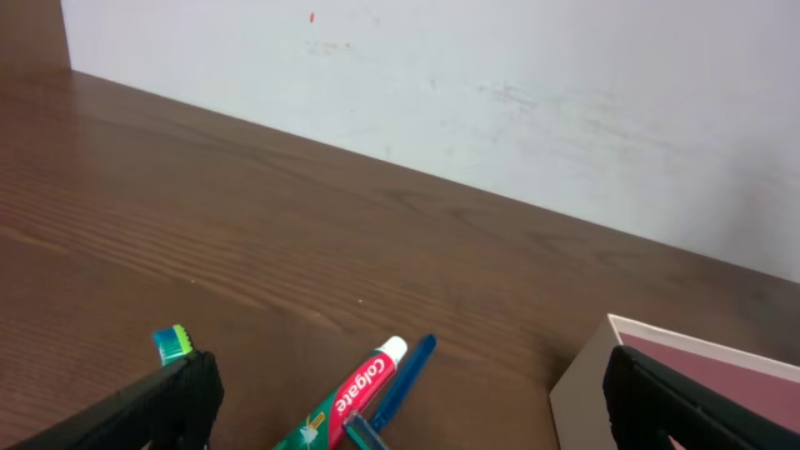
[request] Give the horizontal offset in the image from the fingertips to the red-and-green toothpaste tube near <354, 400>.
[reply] Left 1.2 inches.
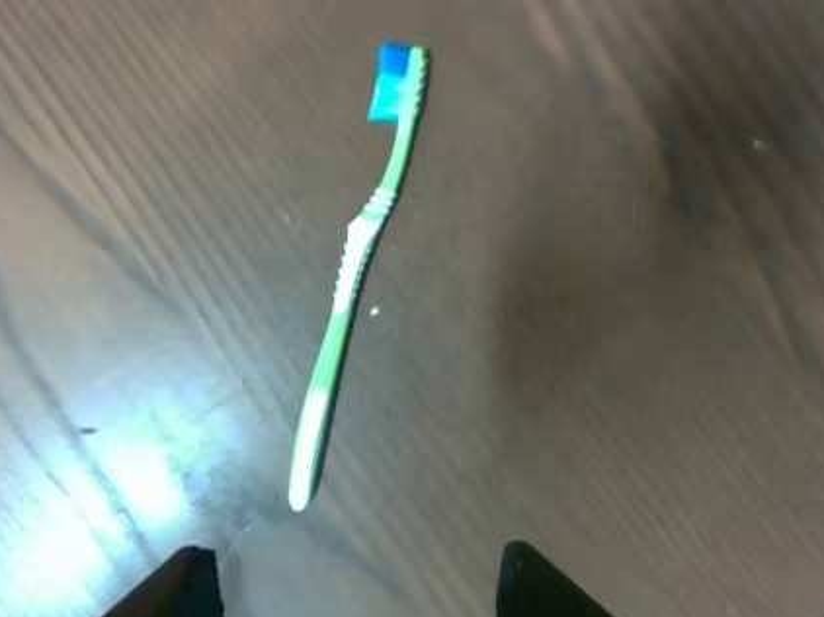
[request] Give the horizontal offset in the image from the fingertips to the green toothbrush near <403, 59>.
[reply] Right 1.0 inches.
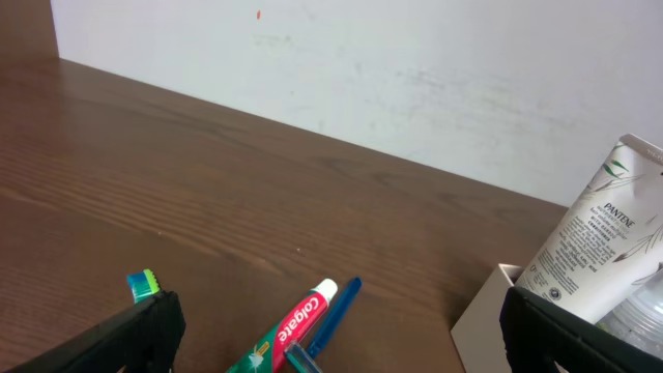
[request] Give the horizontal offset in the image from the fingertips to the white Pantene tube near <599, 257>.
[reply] Right 6.4 inches.
